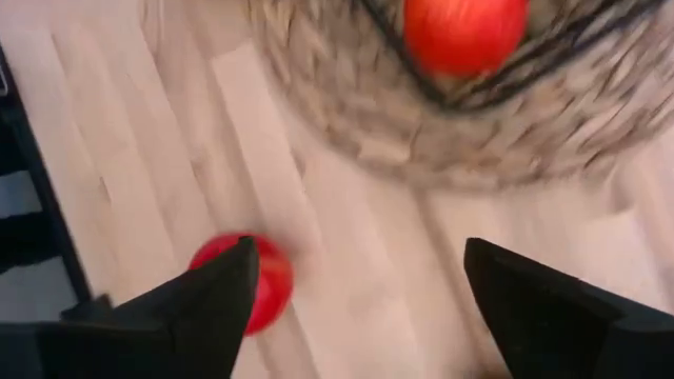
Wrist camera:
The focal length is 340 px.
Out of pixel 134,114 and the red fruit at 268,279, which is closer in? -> The red fruit at 268,279.
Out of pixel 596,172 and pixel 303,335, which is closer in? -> Pixel 596,172.
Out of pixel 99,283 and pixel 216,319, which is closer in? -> Pixel 216,319.
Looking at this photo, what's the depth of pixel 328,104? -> 27.7 cm.
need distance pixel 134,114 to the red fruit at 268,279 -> 20.9 cm.
